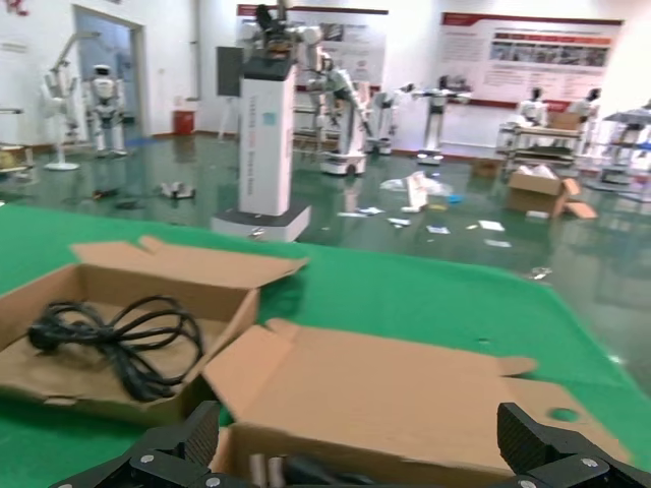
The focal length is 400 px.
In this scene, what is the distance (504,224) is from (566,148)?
248.2 cm

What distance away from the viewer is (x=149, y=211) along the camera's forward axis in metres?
3.530

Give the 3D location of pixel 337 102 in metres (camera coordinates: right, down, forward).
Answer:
(0.128, -1.954, 5.390)

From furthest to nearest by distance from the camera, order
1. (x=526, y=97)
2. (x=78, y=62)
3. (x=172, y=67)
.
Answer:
(x=172, y=67), (x=526, y=97), (x=78, y=62)

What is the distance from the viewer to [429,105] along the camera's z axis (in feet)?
20.605

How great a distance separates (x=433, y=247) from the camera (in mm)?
3196

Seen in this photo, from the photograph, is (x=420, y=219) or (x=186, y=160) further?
(x=186, y=160)

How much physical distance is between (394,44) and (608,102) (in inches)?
130.95

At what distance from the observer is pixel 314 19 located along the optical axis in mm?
6253

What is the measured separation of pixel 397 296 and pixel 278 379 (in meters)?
0.301

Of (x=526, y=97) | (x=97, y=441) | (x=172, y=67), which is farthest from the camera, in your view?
(x=172, y=67)

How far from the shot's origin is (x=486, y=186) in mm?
5634

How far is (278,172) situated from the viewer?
2.568 meters

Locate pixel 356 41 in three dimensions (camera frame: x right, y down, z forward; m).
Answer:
(0.453, -3.232, 6.237)

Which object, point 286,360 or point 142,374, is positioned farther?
point 286,360

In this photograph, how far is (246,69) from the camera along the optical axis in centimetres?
242.3

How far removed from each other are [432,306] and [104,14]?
6726 mm

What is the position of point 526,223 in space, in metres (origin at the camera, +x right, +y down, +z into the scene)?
(2.055, -0.240, 4.102)

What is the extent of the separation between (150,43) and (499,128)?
5653 mm

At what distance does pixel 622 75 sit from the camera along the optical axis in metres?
5.760

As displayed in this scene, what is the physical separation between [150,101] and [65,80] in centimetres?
140.7

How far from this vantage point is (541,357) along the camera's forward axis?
0.489 metres

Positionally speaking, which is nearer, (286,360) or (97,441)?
(97,441)
